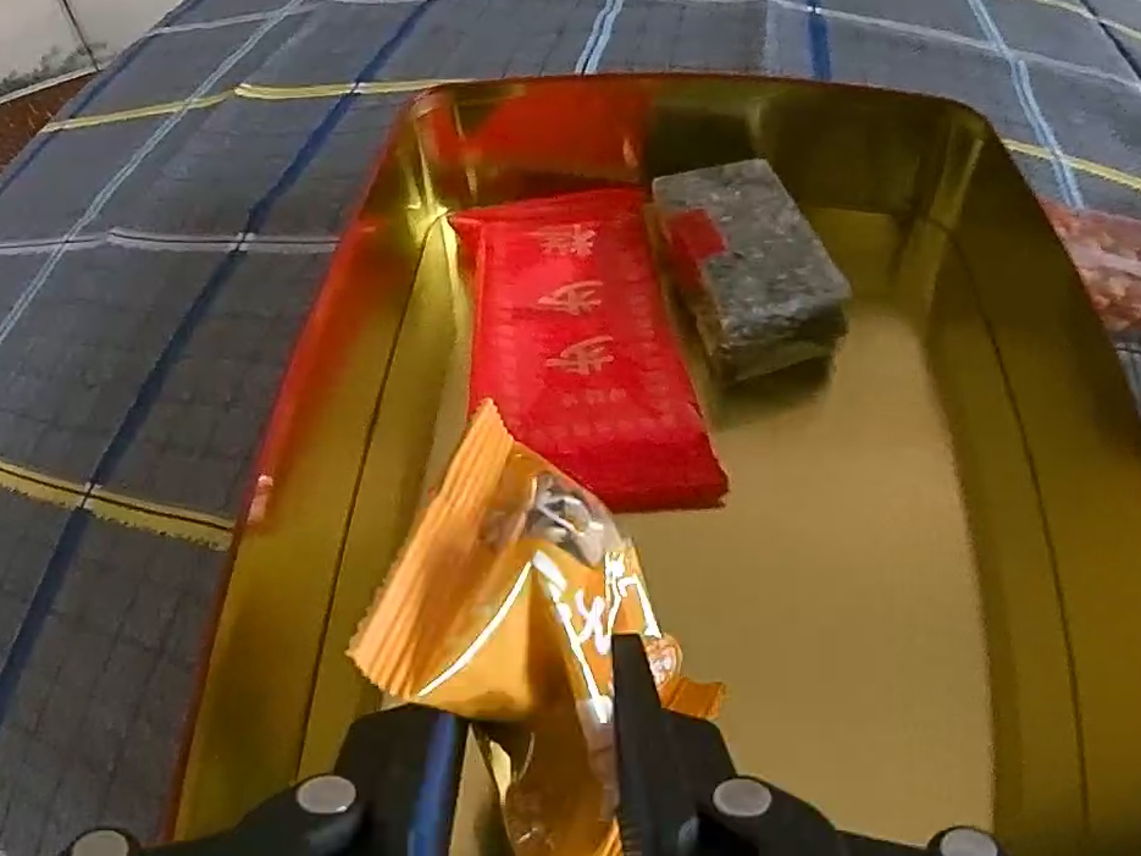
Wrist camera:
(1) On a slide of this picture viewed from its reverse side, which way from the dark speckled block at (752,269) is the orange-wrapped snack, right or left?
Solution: Right
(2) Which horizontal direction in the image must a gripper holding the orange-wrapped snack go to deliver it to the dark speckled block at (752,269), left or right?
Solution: Right
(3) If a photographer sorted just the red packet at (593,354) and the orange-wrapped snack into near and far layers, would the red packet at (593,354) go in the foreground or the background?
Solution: The background
